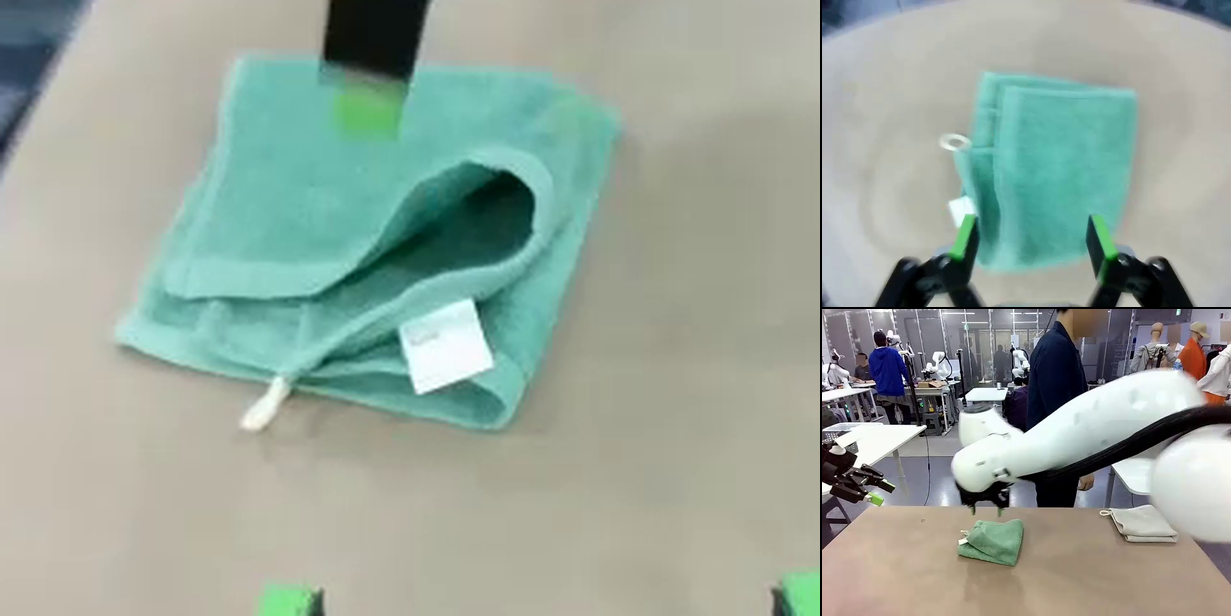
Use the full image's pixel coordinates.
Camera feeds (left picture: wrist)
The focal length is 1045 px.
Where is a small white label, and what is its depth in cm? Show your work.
Position in the image: (447, 346)
Edge pixels: (407, 360), (483, 334)
Apparent size = sqrt((483 - 407)**2 + (360 - 334)**2) = 80 px
Physical size ~ 3.3 cm
Distance = focal length * physical size / apparent size = 1045 * 3.3 / 80 = 43.1 cm
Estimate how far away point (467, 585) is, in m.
0.388
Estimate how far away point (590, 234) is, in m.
0.482
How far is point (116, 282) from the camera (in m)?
0.461
